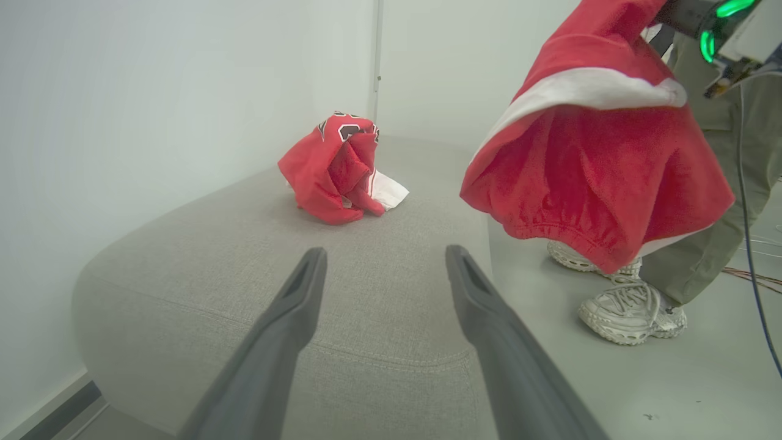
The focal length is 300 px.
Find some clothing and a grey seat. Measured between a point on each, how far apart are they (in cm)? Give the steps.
Clothing: pixel (340, 187), depth ≈ 41.7 cm
Grey seat: pixel (178, 288), depth ≈ 33.2 cm
Offset across the image ≈ 21.4 cm
Depth offset = 41.7 - 33.2 = 8.5 cm
Total distance = √(offset across the image² + depth offset²) = √(21.4² + 8.5²) = 23.0 cm
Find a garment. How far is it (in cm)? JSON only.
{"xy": [680, 269], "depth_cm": 62.4}
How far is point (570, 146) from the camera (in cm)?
24.6
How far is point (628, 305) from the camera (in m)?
0.71
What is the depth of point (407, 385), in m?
0.28
